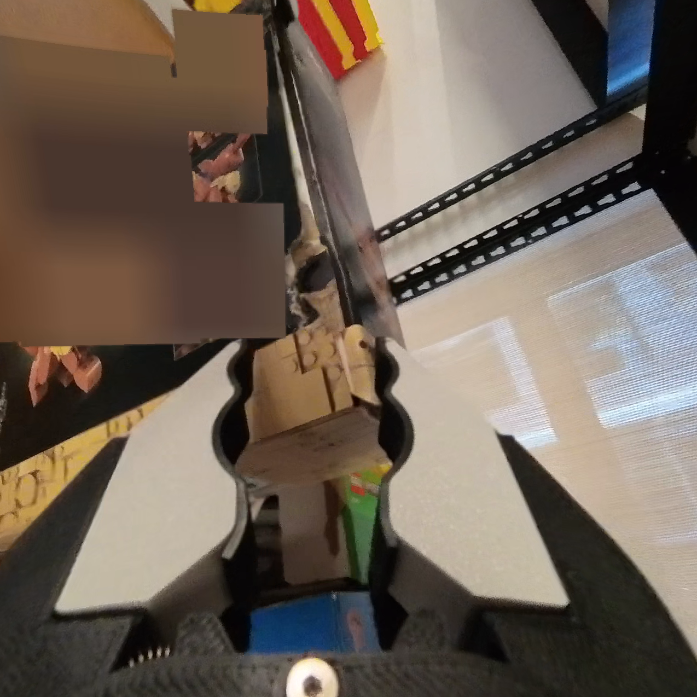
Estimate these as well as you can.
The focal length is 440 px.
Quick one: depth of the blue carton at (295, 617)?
20 cm

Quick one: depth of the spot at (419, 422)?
10 cm

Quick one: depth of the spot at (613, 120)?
69 cm

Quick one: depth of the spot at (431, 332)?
72 cm

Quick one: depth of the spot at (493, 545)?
7 cm

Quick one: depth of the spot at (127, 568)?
6 cm

